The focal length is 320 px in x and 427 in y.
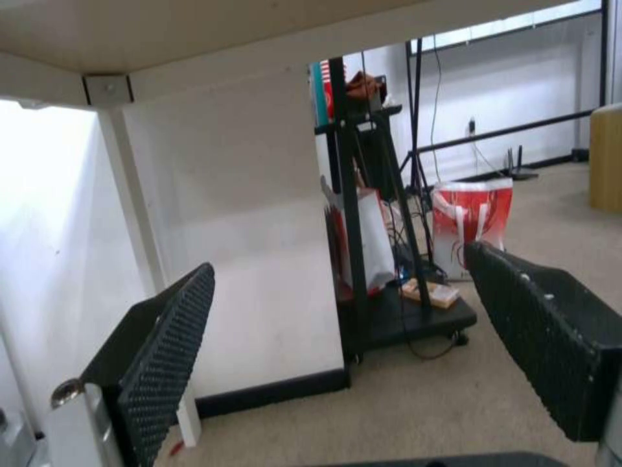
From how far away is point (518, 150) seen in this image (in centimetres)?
294.6

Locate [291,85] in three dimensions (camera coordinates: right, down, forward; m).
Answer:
(-0.054, -0.290, 0.784)

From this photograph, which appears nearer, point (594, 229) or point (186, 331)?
point (186, 331)

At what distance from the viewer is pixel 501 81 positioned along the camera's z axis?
2868 millimetres

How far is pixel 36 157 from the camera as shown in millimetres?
796

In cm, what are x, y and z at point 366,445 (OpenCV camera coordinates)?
(12.8, 37.4, 76.6)

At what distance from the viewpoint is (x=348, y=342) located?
3.261ft

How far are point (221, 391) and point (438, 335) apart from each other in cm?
67.8

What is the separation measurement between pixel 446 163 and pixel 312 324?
8.329 ft

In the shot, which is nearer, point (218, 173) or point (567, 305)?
point (567, 305)

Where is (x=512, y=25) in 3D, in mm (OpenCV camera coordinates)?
(1550, -1262, 2438)

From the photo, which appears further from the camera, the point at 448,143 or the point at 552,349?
the point at 448,143

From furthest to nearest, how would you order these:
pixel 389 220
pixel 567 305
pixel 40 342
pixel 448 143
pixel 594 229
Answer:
pixel 448 143, pixel 594 229, pixel 389 220, pixel 40 342, pixel 567 305

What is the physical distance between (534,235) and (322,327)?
1379 millimetres

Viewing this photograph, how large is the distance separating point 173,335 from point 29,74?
0.598 m

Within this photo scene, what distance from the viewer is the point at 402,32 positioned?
0.658 m

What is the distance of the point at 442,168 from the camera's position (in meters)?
2.998

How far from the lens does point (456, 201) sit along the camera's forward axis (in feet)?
4.325

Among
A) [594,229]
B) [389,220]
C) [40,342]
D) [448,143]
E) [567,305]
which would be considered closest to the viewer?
[567,305]

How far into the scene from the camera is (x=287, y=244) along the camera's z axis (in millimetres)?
859

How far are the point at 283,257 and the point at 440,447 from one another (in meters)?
0.511

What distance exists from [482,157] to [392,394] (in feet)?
8.741

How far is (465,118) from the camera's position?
9.607 ft
